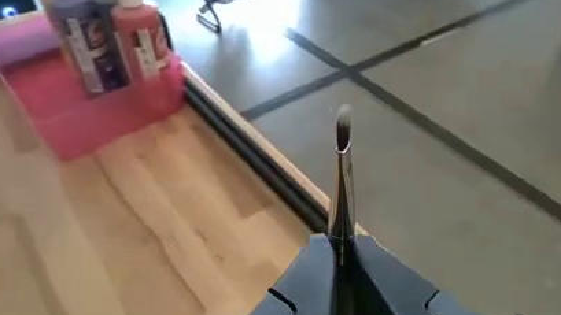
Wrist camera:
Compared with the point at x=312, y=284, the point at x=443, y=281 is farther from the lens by 123.2 cm.
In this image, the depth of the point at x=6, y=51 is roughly 66.5 cm.
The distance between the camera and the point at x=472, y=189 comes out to 157.5 cm.
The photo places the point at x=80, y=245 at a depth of 44.7 cm.
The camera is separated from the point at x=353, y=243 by 9.7 cm.
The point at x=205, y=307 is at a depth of 39.0 cm.
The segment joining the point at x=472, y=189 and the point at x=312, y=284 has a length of 165.4 cm.
